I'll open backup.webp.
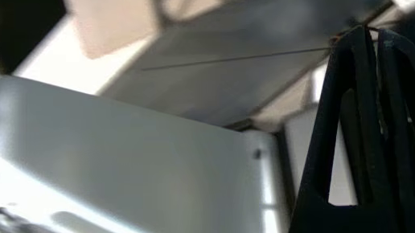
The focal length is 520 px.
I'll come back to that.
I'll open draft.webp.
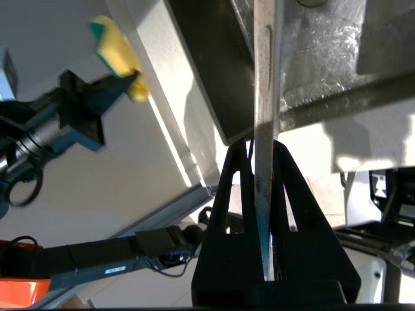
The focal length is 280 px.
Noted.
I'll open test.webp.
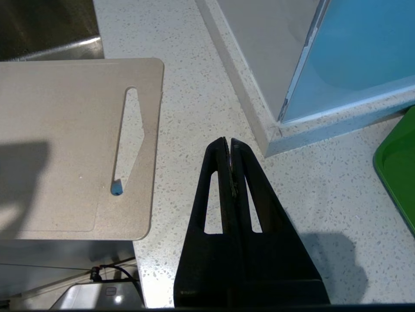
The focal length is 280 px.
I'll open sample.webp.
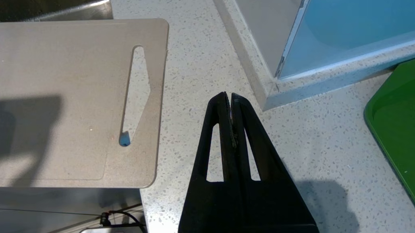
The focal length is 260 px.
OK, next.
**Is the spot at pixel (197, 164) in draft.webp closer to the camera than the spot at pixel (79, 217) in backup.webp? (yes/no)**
No.

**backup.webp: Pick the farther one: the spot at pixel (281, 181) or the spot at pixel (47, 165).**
The spot at pixel (281, 181).

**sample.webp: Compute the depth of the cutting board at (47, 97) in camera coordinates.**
Around 12.9 inches.

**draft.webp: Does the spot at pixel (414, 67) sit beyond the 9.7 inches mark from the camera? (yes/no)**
Yes.

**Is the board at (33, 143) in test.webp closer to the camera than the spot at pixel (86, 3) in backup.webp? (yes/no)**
Yes.

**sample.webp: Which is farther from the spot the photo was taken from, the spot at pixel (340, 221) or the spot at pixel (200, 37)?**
The spot at pixel (200, 37).

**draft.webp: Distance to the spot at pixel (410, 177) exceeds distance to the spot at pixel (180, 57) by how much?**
Around 11.7 inches.

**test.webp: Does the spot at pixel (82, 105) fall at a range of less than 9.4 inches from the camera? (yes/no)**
No.

